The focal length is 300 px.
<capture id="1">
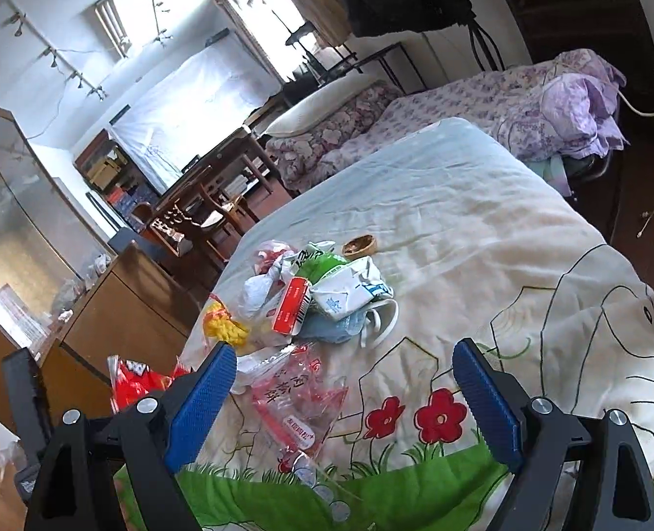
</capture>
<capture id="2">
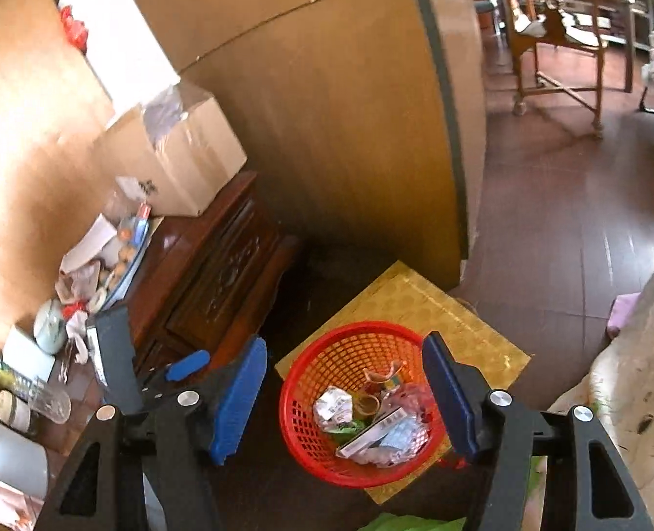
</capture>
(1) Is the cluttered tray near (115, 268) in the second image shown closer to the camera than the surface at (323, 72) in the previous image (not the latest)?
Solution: yes
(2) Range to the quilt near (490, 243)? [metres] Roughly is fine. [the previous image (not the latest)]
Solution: 0.19 m
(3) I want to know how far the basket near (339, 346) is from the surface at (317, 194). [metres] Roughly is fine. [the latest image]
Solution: 0.39 m
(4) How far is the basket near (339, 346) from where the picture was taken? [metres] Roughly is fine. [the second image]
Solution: 0.40 m
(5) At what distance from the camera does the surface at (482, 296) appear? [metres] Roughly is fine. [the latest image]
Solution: 0.68 m
